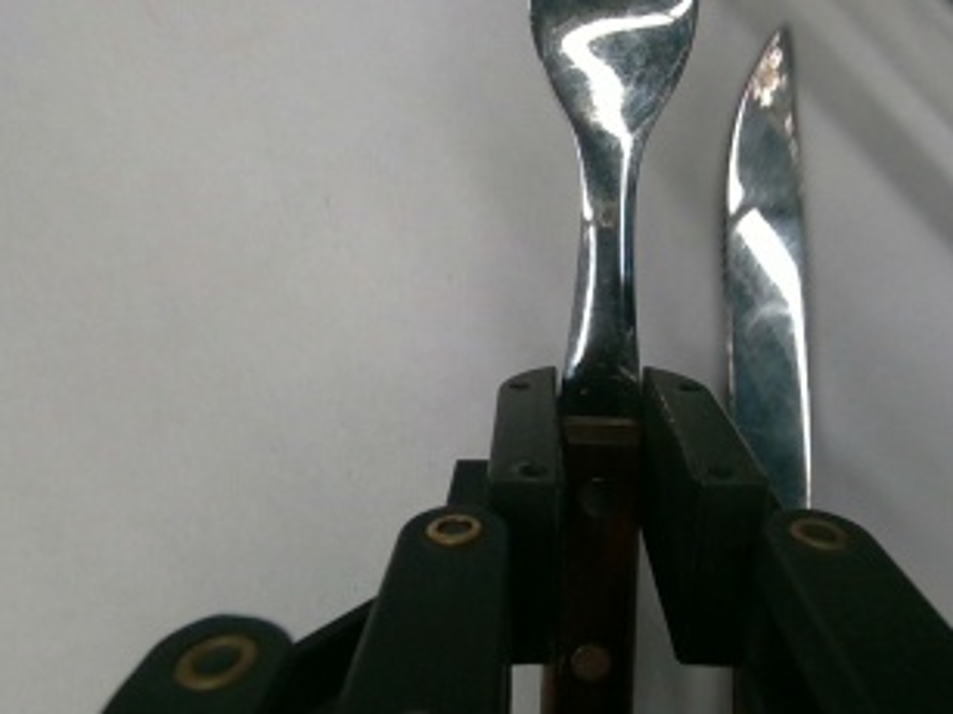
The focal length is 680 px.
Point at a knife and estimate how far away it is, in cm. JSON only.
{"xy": [765, 296], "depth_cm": 12.2}
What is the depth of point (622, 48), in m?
0.086
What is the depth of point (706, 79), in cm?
12.6
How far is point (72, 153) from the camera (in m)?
0.134
